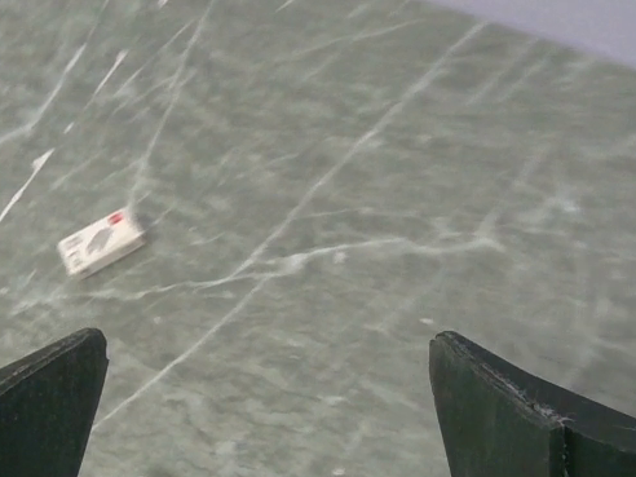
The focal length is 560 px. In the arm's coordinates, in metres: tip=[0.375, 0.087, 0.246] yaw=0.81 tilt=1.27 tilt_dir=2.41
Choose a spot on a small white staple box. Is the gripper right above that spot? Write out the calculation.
Small white staple box: pixel (111, 237)
Going straight down, the gripper lands at: (310, 442)
Error right in the image ~ -0.145 m
Error up in the image ~ 0.144 m
Image right, in the arm's axes = (cos(yaw), sin(yaw)) = (cos(0.81), sin(0.81)) = (0.689, 0.724)
Image up, in the arm's axes = (-sin(yaw), cos(yaw)) = (-0.724, 0.689)
Move = error right * image right + error up * image up = -0.145 * (0.689, 0.724) + 0.144 * (-0.724, 0.689) = (-0.204, -0.006) m
Target = tip + move = (0.375, 0.087) + (-0.204, -0.006) = (0.171, 0.081) m
Length of the move = sqrt((-0.204)**2 + (-0.006)**2) = 0.204 m
Lined up (within 0.02 m)? 0.204 >= 0.02, so no
